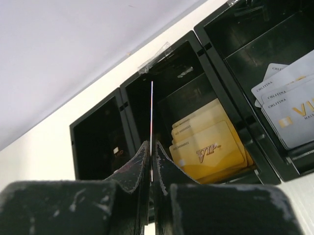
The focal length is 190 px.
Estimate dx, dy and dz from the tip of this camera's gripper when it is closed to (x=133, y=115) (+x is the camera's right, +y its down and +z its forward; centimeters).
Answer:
(-2.6, -2.4, 9.2)

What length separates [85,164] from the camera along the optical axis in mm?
296

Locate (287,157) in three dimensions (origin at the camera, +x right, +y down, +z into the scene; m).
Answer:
(0.117, 0.035, 0.170)

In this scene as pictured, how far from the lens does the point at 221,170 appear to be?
22.7 cm

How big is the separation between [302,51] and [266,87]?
5.4 cm

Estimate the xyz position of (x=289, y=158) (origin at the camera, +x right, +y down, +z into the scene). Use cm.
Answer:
(11.7, 3.5, 16.9)

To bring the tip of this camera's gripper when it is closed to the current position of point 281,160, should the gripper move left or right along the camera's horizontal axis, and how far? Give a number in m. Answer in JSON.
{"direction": "right", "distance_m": 0.112}

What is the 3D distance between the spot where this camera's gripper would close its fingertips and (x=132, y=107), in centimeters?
11.0

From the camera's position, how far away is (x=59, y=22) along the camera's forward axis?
12.56 inches

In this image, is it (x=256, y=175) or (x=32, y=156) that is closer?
(x=256, y=175)

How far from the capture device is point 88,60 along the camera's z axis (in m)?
0.410

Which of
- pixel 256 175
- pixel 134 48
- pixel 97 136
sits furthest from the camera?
pixel 134 48

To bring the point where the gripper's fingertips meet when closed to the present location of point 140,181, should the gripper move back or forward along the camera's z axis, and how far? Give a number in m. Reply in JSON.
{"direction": "back", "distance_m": 0.075}

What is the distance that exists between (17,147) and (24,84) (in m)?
0.284

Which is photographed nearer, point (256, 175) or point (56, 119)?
point (256, 175)

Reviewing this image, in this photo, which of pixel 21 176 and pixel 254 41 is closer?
pixel 254 41

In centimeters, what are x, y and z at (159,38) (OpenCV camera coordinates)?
(0.4, -15.6, 37.1)

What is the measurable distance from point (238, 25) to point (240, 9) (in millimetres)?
19

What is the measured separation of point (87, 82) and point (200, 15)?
29.5 cm

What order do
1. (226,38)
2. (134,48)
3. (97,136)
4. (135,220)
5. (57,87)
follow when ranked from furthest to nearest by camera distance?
(57,87) > (134,48) > (97,136) > (226,38) > (135,220)

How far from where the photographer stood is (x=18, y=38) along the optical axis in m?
0.326

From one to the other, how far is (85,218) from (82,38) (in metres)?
0.388

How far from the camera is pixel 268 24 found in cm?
22.7

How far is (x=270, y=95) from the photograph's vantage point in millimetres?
213

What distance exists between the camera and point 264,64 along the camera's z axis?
232 mm

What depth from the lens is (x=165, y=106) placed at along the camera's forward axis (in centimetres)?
30.6

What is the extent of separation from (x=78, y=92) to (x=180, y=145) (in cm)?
33.3
